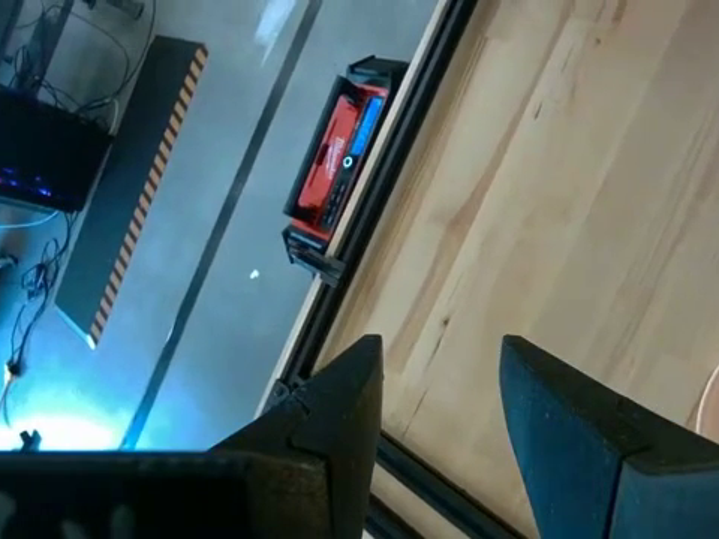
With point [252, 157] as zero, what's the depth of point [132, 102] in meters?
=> 0.61 metres
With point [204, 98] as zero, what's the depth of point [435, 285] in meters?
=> -1.79 metres
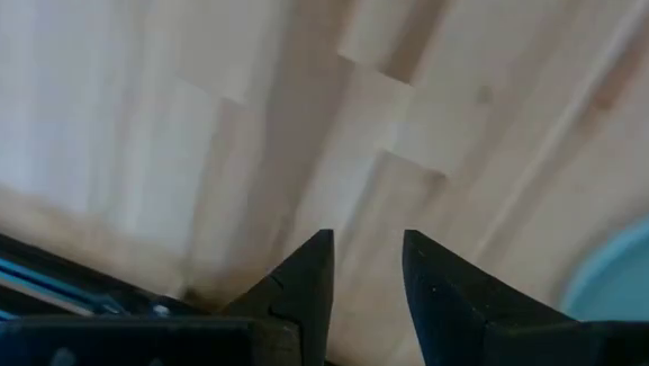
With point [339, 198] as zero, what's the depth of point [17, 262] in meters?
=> 0.05 metres
